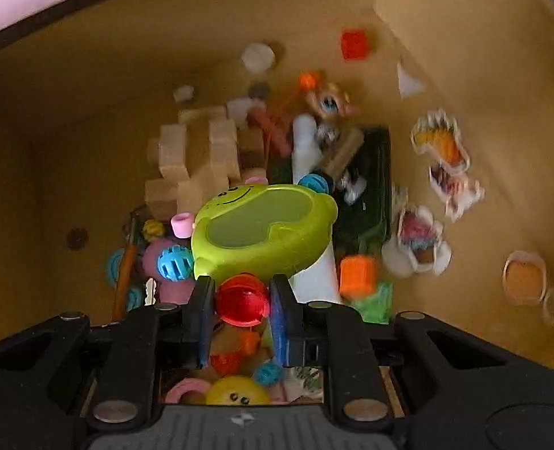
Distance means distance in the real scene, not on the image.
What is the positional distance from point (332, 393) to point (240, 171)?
19.6 cm

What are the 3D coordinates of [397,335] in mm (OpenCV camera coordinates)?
(28, 26, 94)

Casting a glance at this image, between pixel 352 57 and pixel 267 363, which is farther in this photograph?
pixel 352 57

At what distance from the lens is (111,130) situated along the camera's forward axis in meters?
0.315

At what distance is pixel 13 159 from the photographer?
269mm

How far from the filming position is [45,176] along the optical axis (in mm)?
303

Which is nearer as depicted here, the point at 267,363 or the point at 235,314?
the point at 235,314

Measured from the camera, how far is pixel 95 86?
0.294m

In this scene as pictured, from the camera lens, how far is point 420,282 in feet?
0.912

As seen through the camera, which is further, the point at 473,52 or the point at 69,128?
the point at 69,128

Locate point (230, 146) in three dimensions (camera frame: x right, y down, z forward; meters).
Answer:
(-0.027, -0.045, 0.242)

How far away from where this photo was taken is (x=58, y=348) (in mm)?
77

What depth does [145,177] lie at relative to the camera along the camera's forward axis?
0.994 ft

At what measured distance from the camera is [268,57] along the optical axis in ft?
1.076

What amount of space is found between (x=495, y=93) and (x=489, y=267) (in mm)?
123

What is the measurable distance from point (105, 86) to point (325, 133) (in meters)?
0.173

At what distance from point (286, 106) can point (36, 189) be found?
0.680 feet

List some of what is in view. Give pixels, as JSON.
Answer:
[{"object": "green toy", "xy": [263, 231]}]
